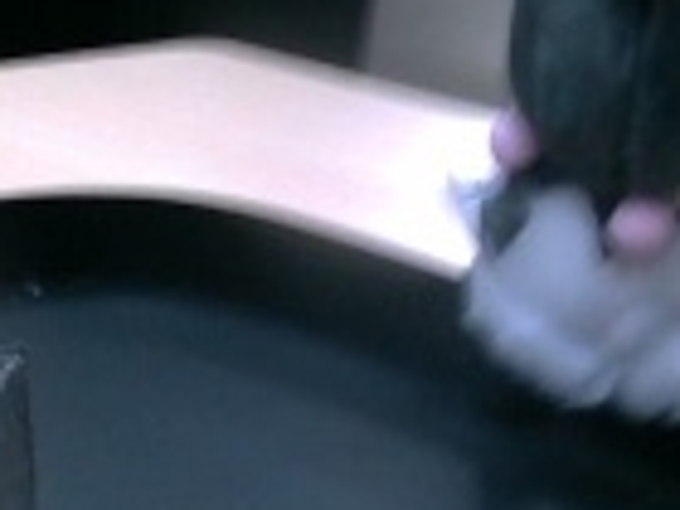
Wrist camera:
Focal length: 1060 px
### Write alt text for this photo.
A blurry close-up of a fluffy grey-white object and dark shapes with pink tips beside a brightly lit pale surface.

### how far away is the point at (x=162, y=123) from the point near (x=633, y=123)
Estimated: 348 millimeters.

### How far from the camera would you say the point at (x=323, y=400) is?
Looks like 269 millimeters.

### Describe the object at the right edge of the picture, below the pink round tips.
It is a blurry, fluffy-looking greyish-white object, possibly something soft.

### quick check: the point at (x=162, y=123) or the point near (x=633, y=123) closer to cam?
Pretty sure it's the point near (x=633, y=123).

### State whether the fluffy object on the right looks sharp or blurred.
Blurred

